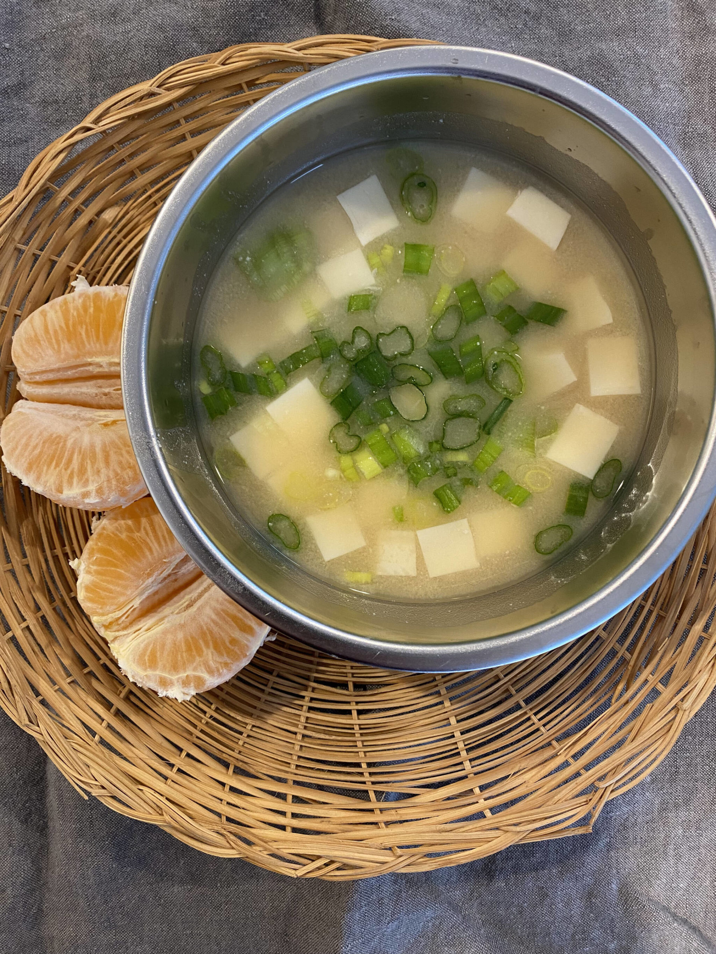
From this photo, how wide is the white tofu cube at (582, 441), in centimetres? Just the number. 1.5
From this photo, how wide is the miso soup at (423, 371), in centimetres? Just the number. 12.6
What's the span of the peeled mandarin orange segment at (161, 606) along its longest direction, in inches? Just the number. 2.2
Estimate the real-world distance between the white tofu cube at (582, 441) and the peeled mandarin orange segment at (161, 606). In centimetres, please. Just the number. 12.8
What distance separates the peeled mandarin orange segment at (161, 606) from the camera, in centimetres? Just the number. 28.4
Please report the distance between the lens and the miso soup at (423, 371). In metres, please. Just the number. 0.272
